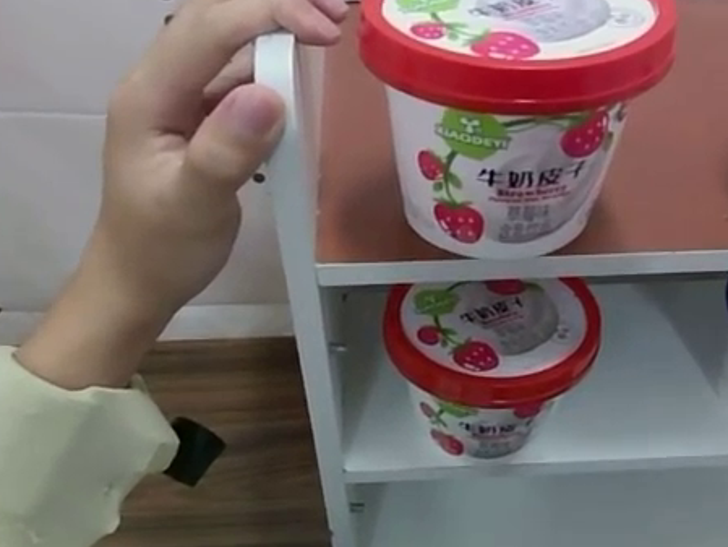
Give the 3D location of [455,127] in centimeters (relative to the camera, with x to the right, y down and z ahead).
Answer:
(2.8, -4.8, 23.7)

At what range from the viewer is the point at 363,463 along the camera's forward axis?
1.275 feet

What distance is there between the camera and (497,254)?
0.908 feet

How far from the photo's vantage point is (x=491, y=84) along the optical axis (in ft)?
0.731

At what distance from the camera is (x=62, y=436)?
28.1cm

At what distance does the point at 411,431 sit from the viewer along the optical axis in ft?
1.319

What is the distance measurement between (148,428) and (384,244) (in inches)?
4.75

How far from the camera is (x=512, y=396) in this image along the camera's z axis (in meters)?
0.351

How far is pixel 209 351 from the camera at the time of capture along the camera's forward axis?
2.285 ft

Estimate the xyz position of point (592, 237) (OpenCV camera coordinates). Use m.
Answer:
(0.084, -0.014, 0.287)

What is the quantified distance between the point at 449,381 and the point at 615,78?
0.564 ft

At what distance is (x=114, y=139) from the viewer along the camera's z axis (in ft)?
0.894

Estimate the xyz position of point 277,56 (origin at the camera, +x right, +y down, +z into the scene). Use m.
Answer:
(-0.025, -0.071, 0.241)

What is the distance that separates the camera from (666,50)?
23.0cm
